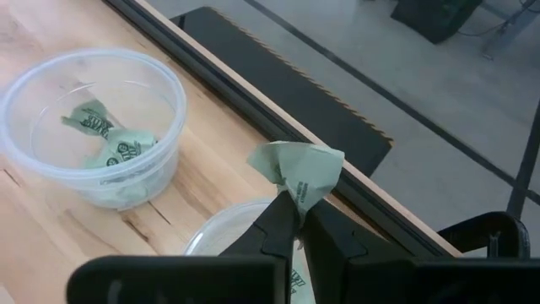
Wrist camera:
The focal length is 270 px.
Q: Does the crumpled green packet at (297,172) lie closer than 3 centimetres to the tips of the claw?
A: yes
